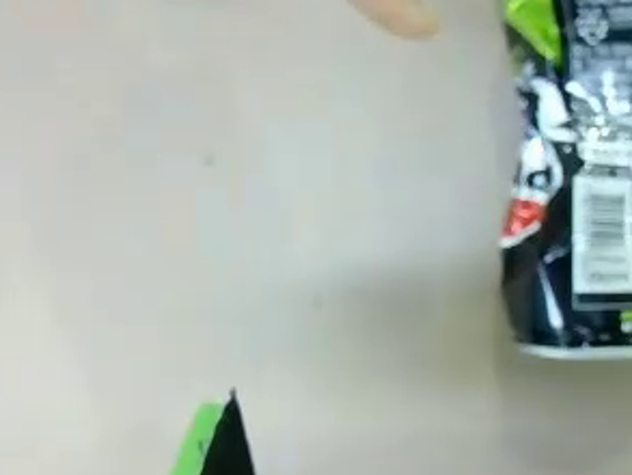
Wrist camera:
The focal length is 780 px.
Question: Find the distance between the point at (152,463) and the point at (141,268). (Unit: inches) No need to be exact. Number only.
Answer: 3

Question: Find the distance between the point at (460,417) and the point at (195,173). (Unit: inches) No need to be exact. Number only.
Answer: 5

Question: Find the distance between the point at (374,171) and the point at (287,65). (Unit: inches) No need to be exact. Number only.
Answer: 2

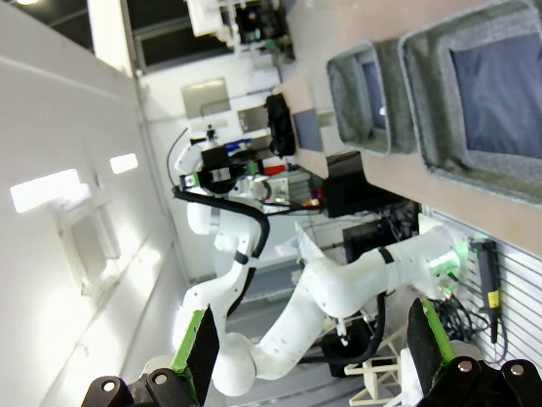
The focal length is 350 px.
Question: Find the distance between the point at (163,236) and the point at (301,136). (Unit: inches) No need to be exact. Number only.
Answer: 142

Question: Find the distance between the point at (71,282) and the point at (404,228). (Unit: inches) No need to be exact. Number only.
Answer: 102

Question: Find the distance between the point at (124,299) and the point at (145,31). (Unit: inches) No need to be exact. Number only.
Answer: 182

